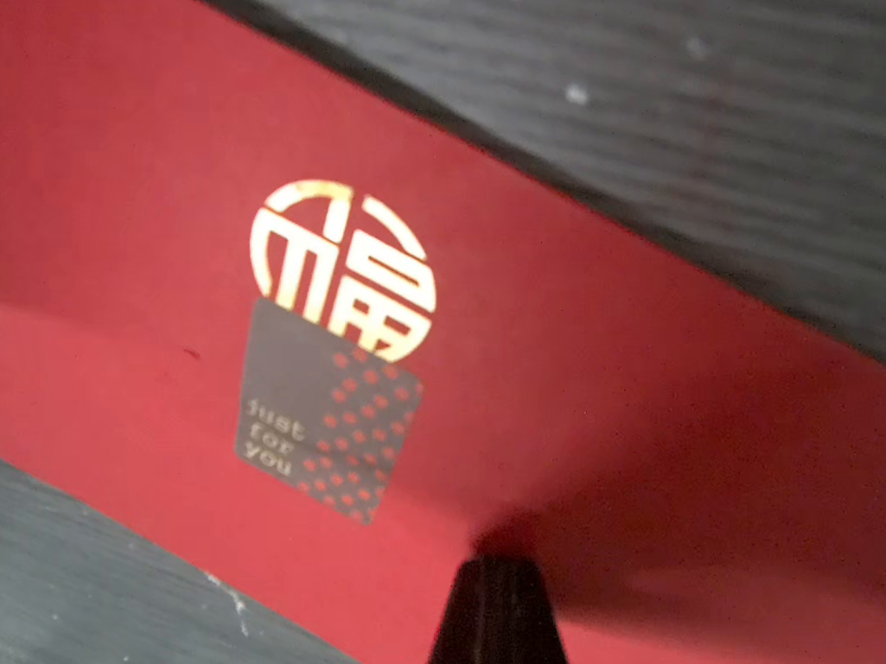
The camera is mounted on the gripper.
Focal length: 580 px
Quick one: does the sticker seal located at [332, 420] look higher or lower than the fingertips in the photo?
higher
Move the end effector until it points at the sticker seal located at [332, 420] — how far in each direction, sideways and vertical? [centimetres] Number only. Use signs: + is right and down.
(-2.8, -3.0)
